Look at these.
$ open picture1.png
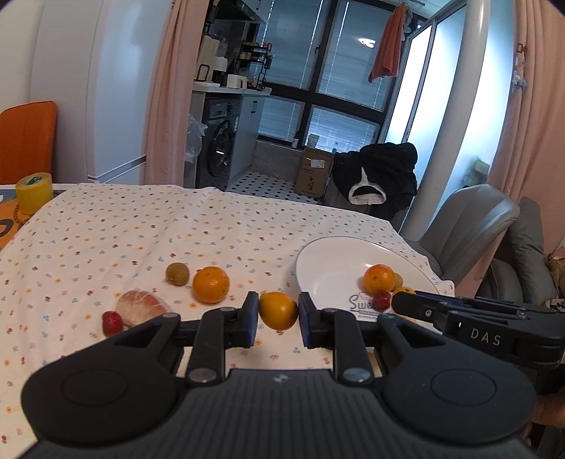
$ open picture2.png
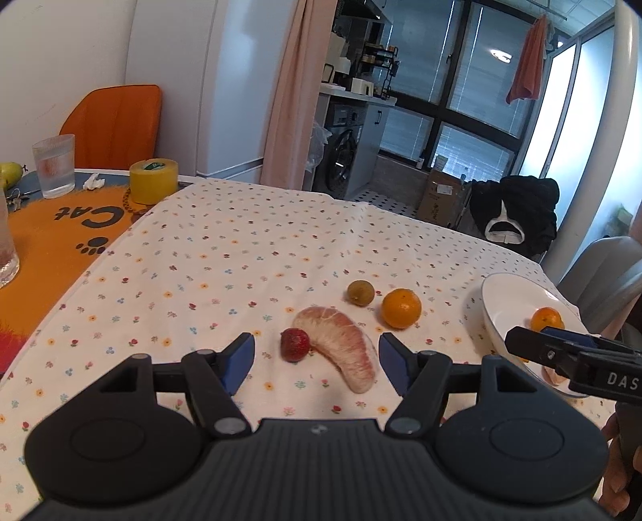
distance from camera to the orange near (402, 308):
273 mm
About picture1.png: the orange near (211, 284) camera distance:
262 mm
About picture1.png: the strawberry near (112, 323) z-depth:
193 mm
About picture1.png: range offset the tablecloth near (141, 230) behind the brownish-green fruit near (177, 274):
79 mm
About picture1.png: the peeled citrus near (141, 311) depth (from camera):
220 mm
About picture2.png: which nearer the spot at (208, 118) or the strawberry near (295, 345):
the strawberry near (295, 345)
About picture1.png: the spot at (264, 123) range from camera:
2718 mm
